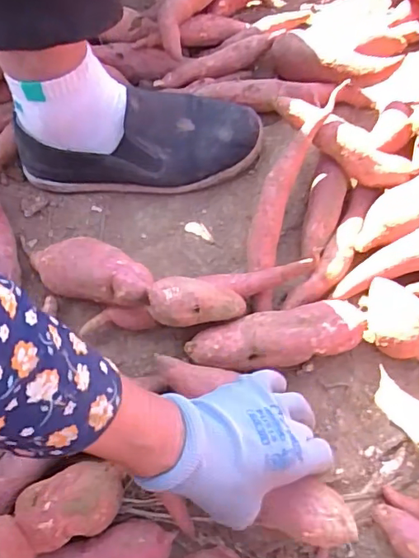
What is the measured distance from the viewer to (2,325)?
222 millimetres

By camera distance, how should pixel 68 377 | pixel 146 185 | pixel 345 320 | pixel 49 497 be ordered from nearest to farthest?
pixel 68 377
pixel 49 497
pixel 345 320
pixel 146 185

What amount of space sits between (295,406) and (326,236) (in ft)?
0.573

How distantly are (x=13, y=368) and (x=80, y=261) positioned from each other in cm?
21.0

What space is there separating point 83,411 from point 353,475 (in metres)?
0.259

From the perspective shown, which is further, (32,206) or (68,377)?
(32,206)

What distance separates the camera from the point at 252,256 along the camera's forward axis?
1.554 ft

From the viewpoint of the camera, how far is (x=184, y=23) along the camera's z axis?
57.7cm

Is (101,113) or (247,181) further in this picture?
(247,181)

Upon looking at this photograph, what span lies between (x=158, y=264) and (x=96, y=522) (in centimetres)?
23.3

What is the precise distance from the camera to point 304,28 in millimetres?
650

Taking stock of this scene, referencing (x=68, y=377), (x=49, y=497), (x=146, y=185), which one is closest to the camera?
(x=68, y=377)

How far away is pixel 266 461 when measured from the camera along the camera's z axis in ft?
1.044

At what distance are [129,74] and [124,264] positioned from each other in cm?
26.4

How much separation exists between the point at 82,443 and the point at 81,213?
0.316 meters

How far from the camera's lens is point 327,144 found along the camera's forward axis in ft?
1.574

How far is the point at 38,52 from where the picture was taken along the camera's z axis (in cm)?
40.2

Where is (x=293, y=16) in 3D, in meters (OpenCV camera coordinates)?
(0.100, -0.316, 0.651)

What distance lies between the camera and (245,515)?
1.072 ft

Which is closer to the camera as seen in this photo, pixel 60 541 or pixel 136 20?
pixel 60 541

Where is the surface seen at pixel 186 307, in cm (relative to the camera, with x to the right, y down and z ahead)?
(-1.7, 2.2, 40.2)

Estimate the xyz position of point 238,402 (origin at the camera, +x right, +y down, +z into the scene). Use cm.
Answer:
(1.9, 8.2, 34.7)

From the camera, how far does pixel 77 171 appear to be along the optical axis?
515mm
